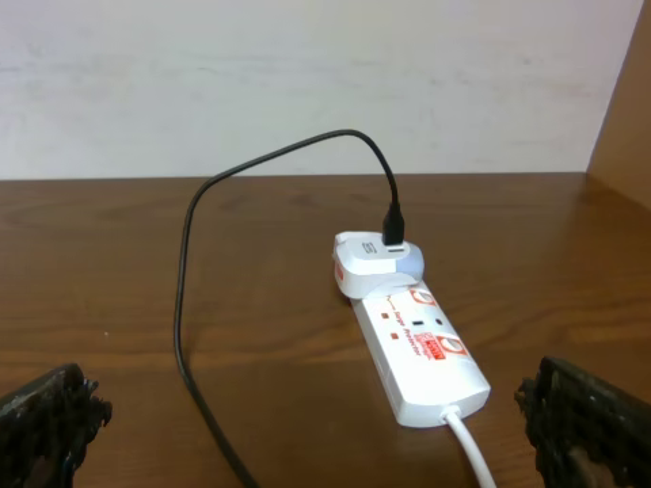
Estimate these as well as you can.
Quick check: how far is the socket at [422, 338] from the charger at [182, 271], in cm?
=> About 22.0 centimetres apart.
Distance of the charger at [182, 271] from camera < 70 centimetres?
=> Yes.
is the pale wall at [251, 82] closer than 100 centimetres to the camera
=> Yes.
